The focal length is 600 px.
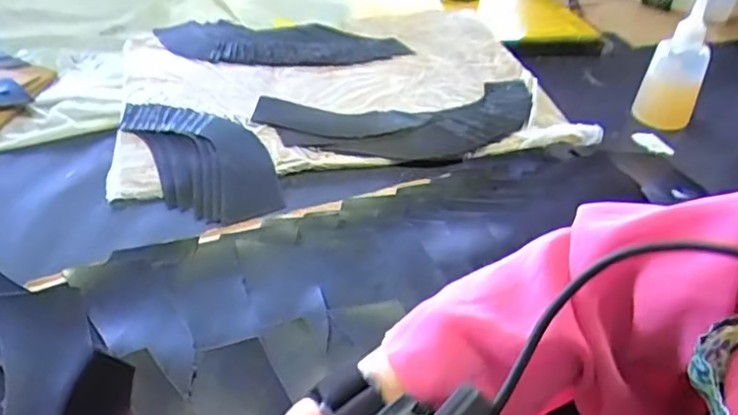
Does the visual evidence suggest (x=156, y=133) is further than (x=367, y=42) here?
No

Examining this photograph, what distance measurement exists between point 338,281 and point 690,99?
497 mm

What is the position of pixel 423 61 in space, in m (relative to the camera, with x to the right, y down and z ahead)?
(0.068, -0.181, 0.741)

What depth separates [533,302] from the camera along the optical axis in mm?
282

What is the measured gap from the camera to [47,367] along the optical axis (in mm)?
368

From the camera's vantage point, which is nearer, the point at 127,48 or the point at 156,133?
the point at 156,133

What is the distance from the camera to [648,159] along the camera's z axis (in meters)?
0.640

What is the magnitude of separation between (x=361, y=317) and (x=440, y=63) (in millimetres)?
432

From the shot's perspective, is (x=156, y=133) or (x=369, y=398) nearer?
(x=369, y=398)

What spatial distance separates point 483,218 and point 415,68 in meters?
0.277

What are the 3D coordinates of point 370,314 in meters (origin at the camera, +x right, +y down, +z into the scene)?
(0.001, 0.074, 0.414)

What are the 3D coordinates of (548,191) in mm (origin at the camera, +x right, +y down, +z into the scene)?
(166, -15, 551)

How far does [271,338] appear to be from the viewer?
39.4 cm

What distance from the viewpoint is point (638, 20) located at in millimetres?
968

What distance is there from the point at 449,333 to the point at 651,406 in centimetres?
11.3

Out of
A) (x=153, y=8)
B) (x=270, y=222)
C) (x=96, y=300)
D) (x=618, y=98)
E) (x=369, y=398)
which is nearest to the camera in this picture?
(x=369, y=398)

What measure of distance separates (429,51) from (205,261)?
1.484ft

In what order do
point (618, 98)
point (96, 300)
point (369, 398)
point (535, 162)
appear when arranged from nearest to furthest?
point (369, 398), point (96, 300), point (535, 162), point (618, 98)

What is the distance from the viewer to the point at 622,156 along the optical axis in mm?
637

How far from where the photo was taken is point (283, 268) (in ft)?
1.467

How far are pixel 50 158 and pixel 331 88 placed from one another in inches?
12.12

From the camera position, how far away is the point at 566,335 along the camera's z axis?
0.929 feet

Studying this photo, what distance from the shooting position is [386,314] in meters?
0.412
